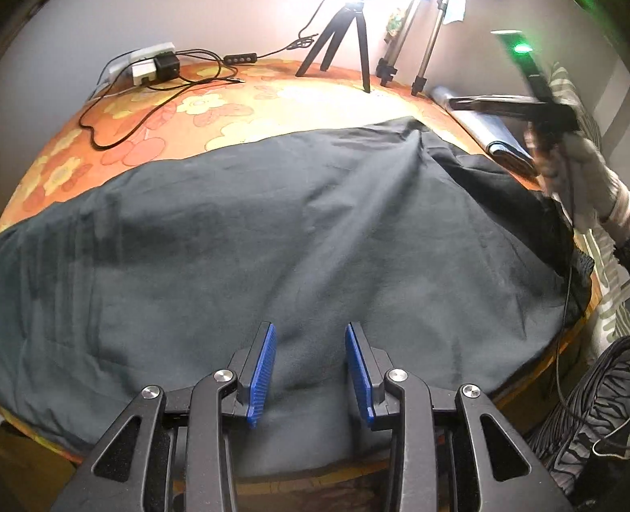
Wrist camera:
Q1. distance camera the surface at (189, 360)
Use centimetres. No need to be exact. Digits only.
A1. 10

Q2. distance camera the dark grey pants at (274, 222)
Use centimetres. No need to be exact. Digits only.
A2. 15

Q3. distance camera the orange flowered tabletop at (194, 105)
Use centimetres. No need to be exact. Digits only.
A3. 25

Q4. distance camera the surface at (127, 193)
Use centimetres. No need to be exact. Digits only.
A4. 14

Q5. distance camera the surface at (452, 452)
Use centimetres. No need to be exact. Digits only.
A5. 5

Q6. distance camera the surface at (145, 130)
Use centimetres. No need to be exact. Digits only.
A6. 21

